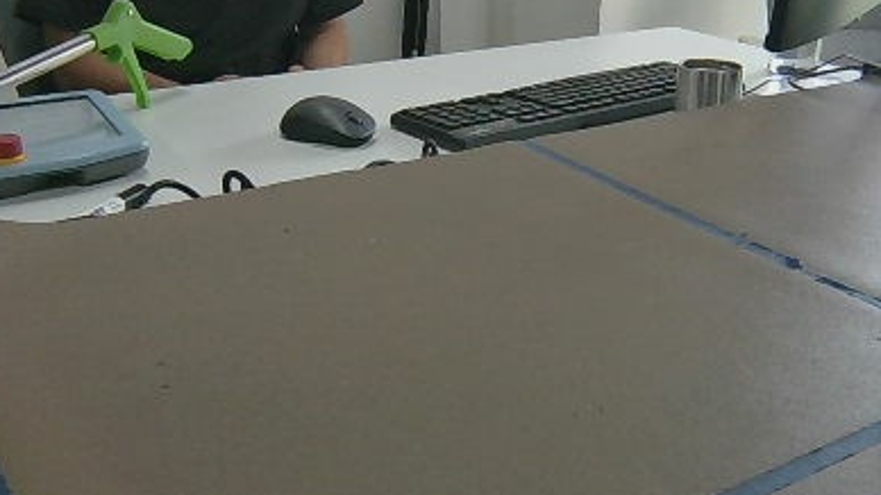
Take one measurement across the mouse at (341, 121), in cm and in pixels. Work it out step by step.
True size ≈ 9.5 cm
Opposite edges: (285, 115), (375, 126)
Size in the image = √((375 − 285)² + (126 − 115)²) = 91 px
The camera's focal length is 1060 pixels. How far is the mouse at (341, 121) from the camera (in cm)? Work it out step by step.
Distance from the camera = focal length × true size / size in the image = 1060 × 9.5 / 91 = 110.7 cm
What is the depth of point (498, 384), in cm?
44.9
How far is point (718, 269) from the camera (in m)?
0.567
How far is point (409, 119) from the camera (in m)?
1.130
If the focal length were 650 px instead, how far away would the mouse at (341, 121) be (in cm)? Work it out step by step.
Distance from the camera = focal length × true size / size in the image = 650 × 9.5 / 91 = 67.9 cm
